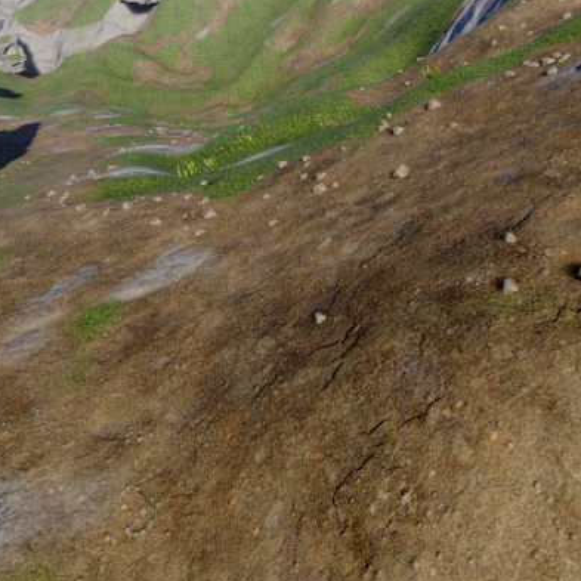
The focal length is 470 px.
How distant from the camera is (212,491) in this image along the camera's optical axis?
5.41 metres

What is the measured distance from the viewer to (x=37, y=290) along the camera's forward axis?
1043cm

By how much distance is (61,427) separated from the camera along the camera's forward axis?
277 inches

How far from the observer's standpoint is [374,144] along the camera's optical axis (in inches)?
407

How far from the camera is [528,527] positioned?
346 centimetres

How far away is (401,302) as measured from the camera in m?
5.29

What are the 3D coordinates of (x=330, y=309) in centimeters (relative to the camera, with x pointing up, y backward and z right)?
(-22, -617, 53)

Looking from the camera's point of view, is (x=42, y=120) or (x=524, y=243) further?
(x=42, y=120)

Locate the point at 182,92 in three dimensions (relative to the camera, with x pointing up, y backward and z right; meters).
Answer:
(24.04, -55.49, -12.92)

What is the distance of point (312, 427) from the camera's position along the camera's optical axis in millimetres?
4904

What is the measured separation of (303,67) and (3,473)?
53.1 metres

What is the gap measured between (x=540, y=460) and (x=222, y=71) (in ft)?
209

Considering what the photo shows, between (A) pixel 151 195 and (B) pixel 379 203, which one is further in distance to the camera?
(A) pixel 151 195

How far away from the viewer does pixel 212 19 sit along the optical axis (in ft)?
210

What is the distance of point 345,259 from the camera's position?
7051mm

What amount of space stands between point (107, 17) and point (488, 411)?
82.1 metres

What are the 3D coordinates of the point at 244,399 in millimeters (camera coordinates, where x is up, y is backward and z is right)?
(-1279, -5973, -528)

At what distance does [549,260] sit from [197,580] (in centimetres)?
455

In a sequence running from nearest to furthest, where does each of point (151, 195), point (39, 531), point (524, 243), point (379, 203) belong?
point (524, 243) → point (39, 531) → point (379, 203) → point (151, 195)

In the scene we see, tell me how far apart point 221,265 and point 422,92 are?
22.7 feet

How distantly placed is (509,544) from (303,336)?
319 centimetres

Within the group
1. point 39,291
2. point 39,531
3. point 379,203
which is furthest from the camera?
point 39,291

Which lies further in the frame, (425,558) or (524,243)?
(524,243)
